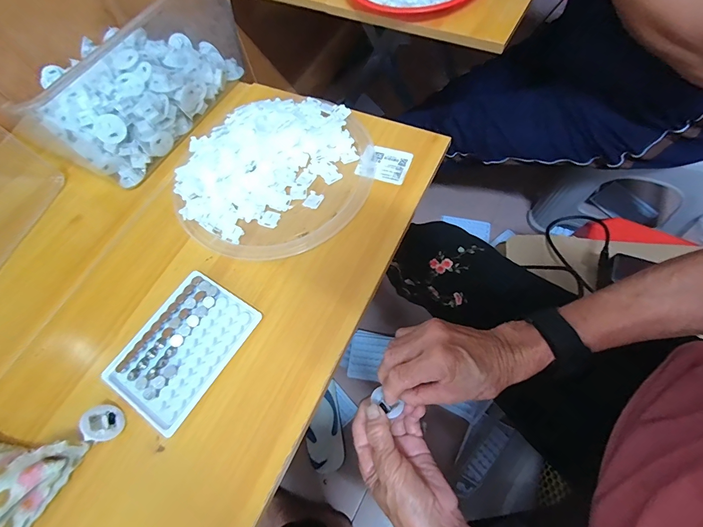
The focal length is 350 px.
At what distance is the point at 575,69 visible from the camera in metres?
0.560

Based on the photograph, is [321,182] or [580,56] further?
[580,56]

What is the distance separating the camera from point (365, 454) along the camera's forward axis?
0.340 metres

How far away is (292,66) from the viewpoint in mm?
930

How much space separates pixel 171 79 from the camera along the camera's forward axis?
1.437 ft

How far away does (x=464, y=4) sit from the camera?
1.694 ft

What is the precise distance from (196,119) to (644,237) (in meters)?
0.703

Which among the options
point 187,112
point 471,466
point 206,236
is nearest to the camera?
point 206,236

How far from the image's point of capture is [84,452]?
305 mm

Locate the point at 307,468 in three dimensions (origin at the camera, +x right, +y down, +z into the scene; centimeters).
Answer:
(-9.1, 42.8, 73.2)

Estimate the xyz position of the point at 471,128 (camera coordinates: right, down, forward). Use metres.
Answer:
(0.221, -0.249, 0.646)

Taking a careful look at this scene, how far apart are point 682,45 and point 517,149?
251mm

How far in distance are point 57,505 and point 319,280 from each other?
0.288 m

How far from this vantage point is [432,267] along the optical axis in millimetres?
464

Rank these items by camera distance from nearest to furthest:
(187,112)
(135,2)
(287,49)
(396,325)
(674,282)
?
1. (674,282)
2. (187,112)
3. (135,2)
4. (396,325)
5. (287,49)

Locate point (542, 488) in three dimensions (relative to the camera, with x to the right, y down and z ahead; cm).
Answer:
(21.5, 25.3, 39.5)

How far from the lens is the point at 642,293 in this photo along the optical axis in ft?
0.941

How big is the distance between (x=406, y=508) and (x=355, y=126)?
1.310 feet

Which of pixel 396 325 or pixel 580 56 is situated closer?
pixel 580 56

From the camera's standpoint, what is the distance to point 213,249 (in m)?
0.377

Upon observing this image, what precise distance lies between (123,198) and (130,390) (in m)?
0.310

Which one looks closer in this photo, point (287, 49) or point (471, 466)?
point (471, 466)

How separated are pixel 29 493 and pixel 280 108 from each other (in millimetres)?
442
